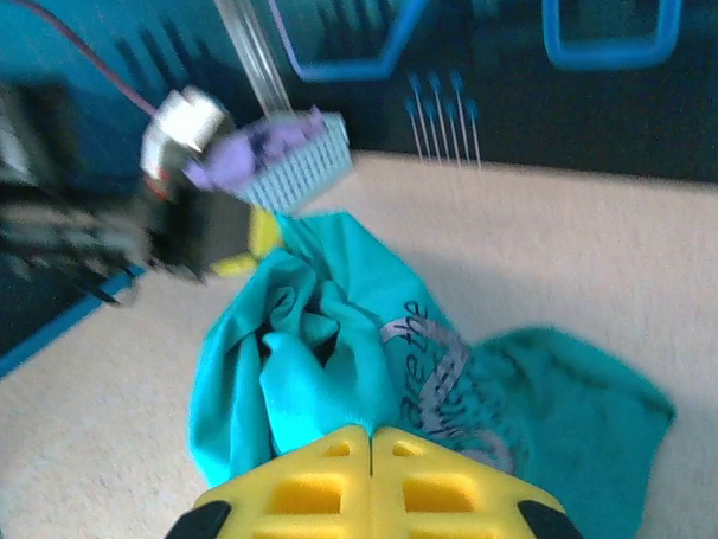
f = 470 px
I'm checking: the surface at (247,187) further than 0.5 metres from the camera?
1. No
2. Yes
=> 2.
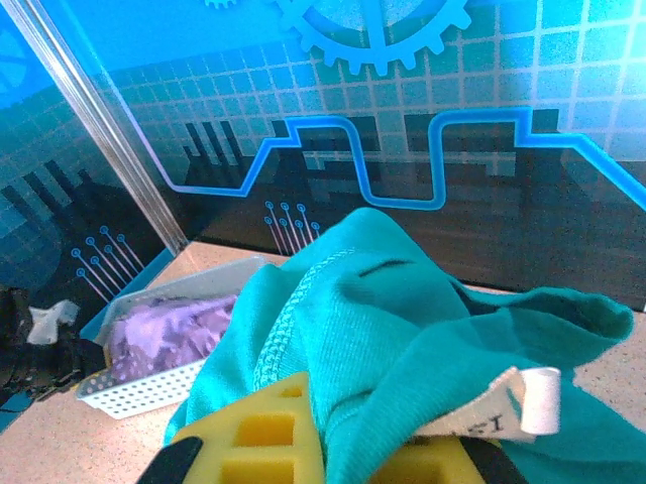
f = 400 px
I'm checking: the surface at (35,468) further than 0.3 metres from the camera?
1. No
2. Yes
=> 2.
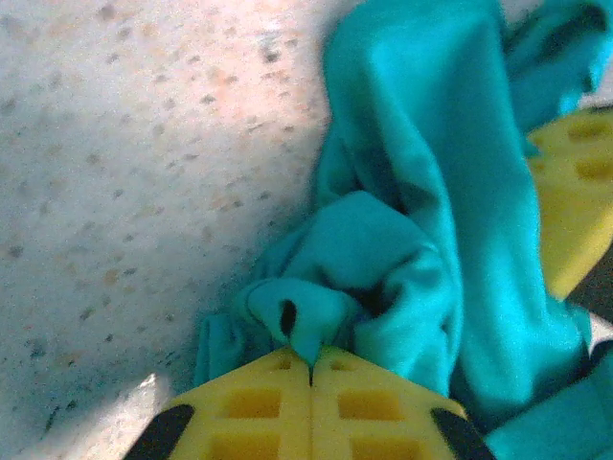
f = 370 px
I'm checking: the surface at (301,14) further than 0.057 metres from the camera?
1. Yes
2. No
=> 1.
